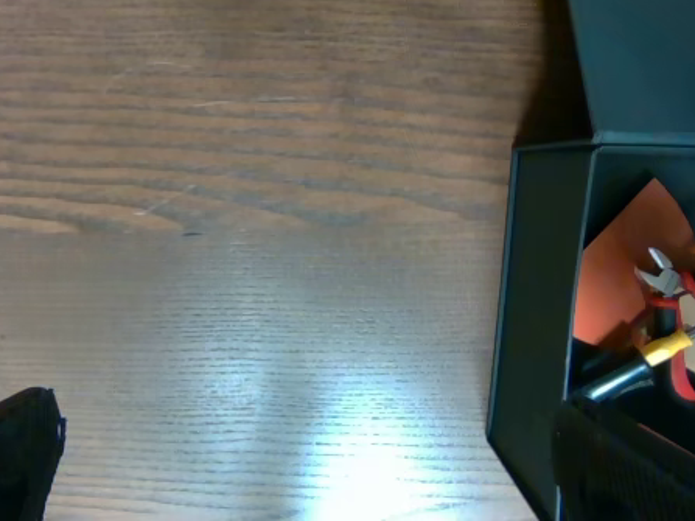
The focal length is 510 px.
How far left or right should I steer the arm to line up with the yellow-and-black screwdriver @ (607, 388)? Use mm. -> 163 mm to the right
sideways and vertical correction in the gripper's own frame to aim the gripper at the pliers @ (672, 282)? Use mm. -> 191 mm to the right, then 62 mm down
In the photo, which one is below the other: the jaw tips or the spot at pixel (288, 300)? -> the jaw tips
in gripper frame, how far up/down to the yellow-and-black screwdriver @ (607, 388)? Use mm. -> 119 mm down
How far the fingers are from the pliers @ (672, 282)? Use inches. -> 10.0 in
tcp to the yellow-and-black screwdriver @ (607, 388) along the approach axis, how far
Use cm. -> 14.0 cm
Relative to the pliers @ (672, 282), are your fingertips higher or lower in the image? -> lower
